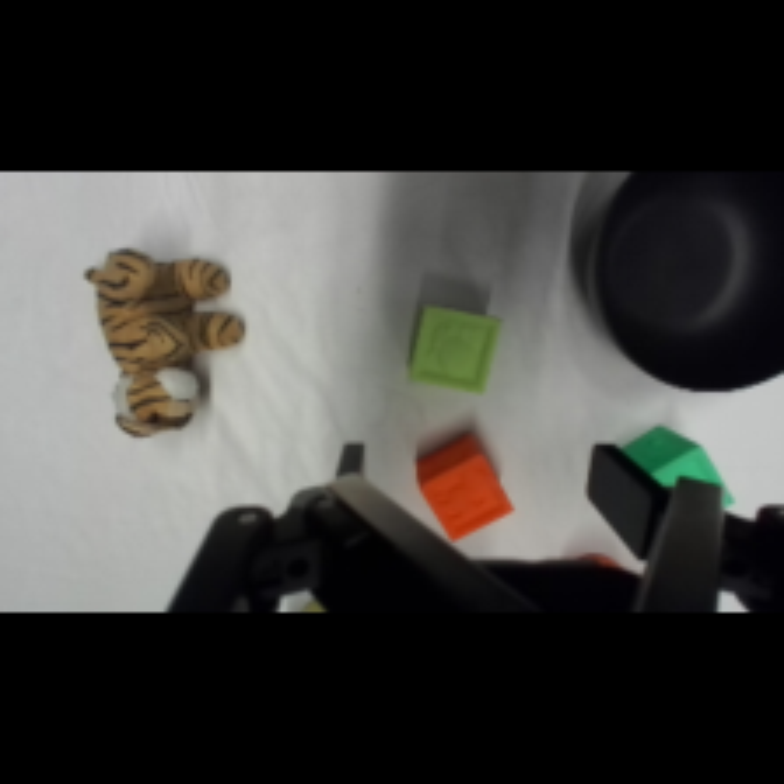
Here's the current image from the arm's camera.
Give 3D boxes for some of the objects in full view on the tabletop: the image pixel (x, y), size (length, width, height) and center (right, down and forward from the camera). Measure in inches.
tiger plush toy: [148, 316], [5.1, 3.2, 2.8], [-6.3, -1.4, 12.5] in
orange block: [460, 484], [2.4, 2.2, 2.1], [2.2, 2.9, 13.7] in

